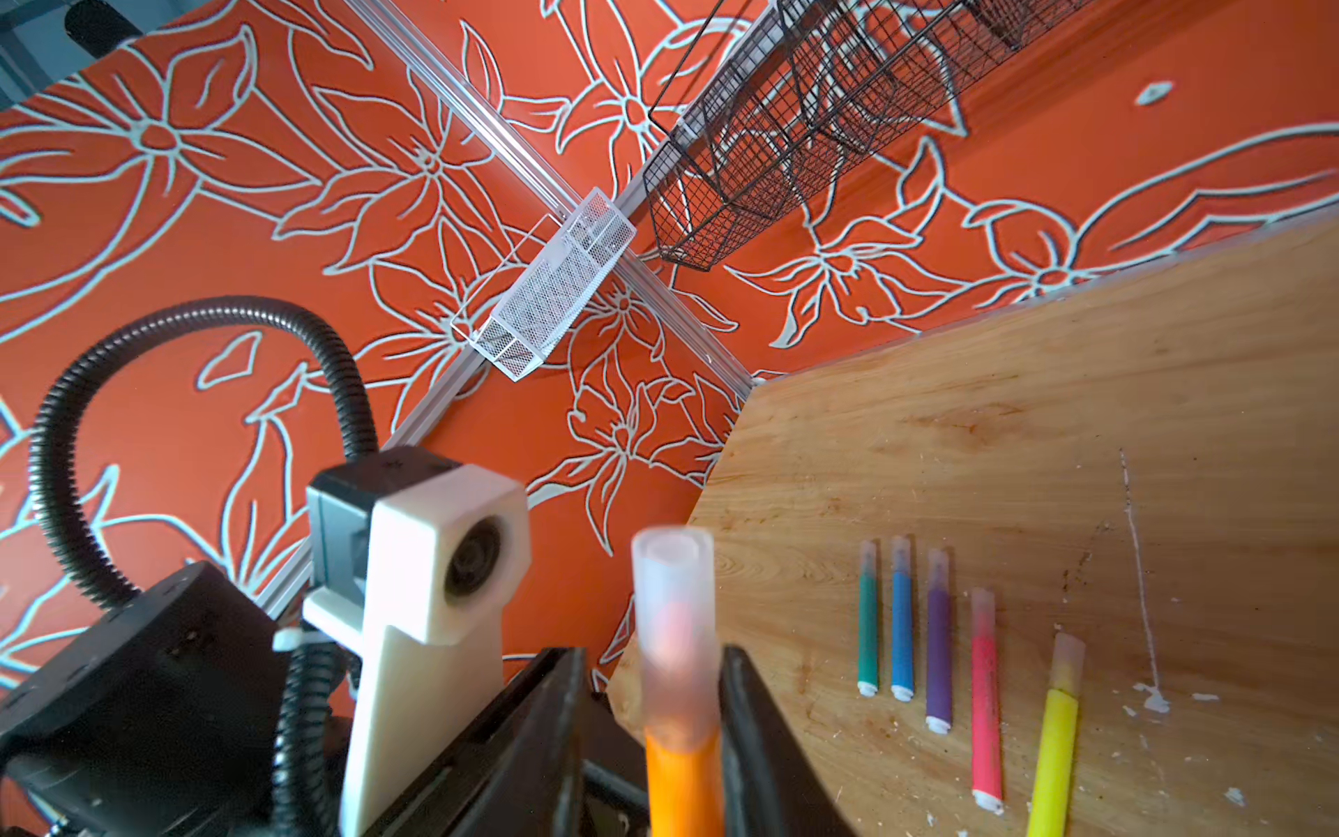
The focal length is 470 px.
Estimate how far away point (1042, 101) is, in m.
0.414
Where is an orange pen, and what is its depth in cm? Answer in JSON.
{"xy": [671, 550], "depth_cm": 8.6}
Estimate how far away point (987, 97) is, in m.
0.432
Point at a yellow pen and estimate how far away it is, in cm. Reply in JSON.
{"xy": [1067, 664], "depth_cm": 30.1}
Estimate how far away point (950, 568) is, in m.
0.404
